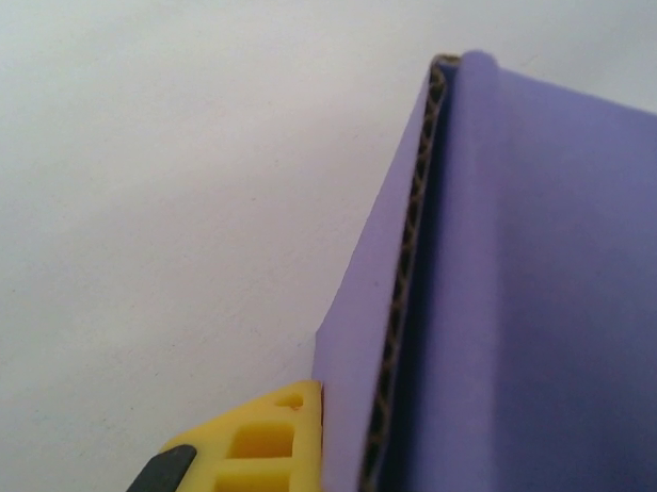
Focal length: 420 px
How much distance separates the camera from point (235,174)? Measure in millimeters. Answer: 151
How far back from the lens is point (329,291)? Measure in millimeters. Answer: 136
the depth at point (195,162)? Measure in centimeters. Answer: 15.1
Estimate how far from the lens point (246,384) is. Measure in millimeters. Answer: 119
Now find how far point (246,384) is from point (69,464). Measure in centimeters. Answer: 4.7
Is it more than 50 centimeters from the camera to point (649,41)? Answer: No.
